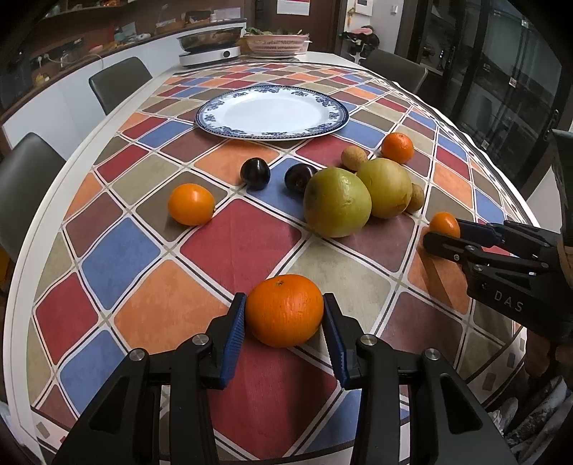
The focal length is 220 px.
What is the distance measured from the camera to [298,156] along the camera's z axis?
0.218 m

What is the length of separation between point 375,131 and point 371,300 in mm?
255

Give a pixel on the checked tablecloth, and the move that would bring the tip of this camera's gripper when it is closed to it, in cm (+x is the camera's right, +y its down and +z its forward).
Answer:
(236, 243), offset (-3.4, -3.4, 2.5)

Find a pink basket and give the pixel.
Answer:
[276,45]

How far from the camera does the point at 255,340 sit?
11.9 cm

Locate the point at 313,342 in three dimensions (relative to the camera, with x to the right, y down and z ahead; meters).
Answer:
(0.017, 0.058, 0.120)

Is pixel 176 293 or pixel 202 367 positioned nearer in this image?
pixel 202 367

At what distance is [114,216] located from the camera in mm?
167

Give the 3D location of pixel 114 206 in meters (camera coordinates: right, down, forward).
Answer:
(-0.173, -0.037, 0.174)

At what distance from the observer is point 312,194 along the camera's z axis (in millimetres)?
137

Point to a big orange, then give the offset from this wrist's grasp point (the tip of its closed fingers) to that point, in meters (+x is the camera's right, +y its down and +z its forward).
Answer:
(285,309), offset (0.001, -0.006, -0.038)

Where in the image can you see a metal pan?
(210, 43)

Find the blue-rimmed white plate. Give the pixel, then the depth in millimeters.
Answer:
(215, 118), 254 millimeters

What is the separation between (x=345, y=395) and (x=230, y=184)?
18.6 cm

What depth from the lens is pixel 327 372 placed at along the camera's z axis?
0.359ft

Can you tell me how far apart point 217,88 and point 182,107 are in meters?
0.111

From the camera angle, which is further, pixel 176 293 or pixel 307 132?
pixel 307 132

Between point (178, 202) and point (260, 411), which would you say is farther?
point (178, 202)

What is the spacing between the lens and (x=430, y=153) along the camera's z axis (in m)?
0.256

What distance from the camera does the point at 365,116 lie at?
303mm

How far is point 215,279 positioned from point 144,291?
0.055 meters

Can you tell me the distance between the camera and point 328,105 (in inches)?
11.40
